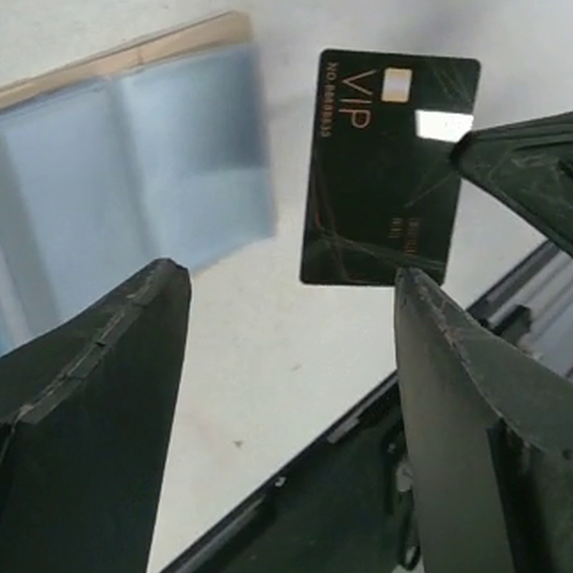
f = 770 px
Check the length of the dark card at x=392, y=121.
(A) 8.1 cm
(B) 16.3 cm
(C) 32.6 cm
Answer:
(A)
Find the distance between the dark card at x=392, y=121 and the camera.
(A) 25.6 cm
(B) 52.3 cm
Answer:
(A)
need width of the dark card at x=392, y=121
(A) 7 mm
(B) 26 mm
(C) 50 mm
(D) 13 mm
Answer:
(C)
